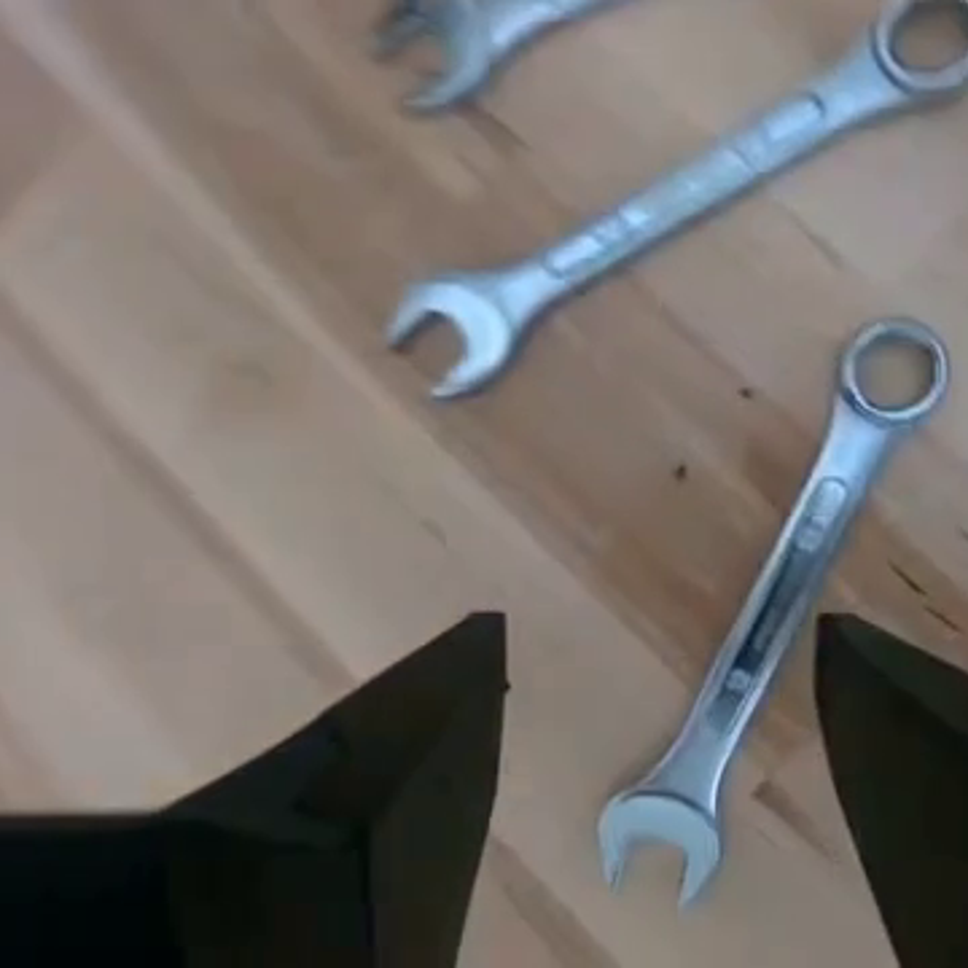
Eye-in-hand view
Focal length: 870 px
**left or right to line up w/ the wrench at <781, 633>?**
The wrench at <781, 633> is positioned to the gripper's right.

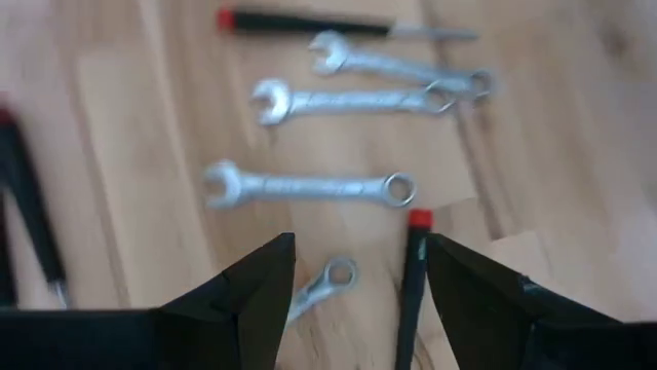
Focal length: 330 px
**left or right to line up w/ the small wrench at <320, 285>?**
The small wrench at <320, 285> is positioned to the gripper's left.

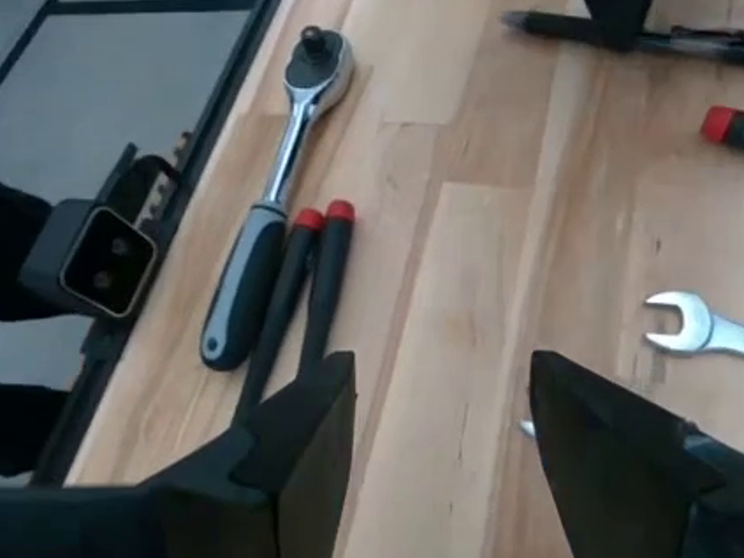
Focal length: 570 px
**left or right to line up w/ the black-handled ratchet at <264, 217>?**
The black-handled ratchet at <264, 217> is positioned to the gripper's left.

